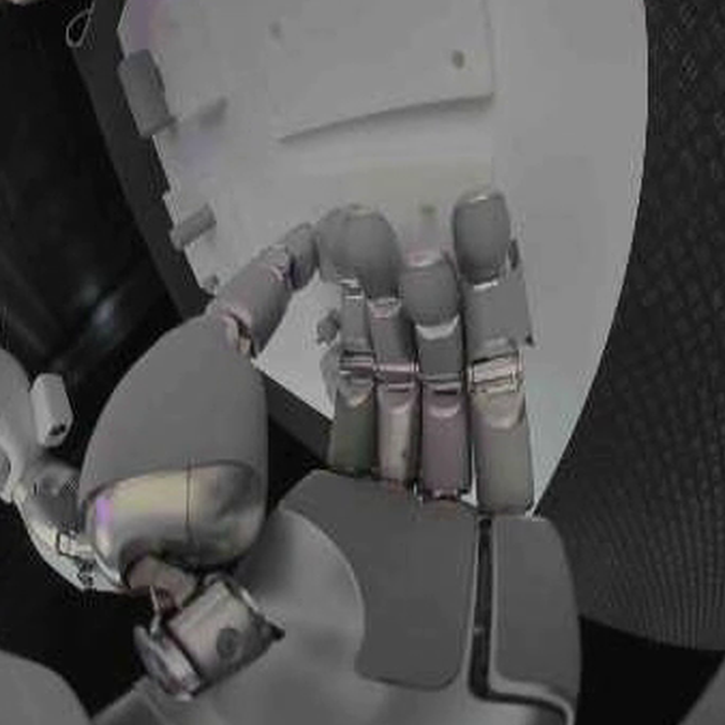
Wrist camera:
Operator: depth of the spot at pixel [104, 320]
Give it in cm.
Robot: ~94.7 centimeters
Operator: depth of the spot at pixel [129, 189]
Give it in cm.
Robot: ~36.9 centimeters
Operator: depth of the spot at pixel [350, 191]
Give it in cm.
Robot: ~12.2 centimeters
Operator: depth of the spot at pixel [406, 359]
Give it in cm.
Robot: ~9.6 centimeters
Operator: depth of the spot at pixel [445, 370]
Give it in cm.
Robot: ~9.0 centimeters
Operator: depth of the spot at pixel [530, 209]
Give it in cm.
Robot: ~9.0 centimeters
